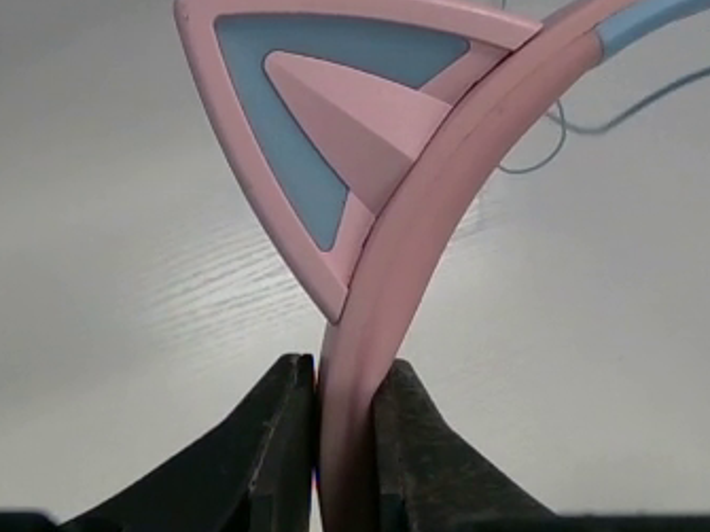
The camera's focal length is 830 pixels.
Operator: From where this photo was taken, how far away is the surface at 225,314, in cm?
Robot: 53.1 cm
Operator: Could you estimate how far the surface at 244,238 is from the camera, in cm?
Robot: 54.9 cm
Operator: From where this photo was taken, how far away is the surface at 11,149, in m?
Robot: 0.531 m
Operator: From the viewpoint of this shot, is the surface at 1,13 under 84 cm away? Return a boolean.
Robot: True
